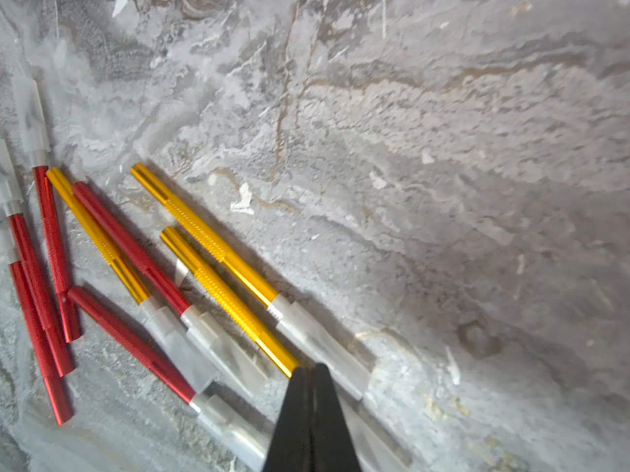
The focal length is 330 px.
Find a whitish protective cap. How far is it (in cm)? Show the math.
Location: (247, 378)
Opposite edges: (185, 311), (260, 391)
Apparent span = √((260 − 185)² + (391 − 311)²) = 110 px
Actual span ≈ 4.9 cm
Depth = focal length × actual span ÷ apparent span = 330 × 4.9 ÷ 110 = 14.7 cm
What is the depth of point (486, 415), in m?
0.118
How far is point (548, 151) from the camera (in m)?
0.109
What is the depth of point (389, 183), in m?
0.128
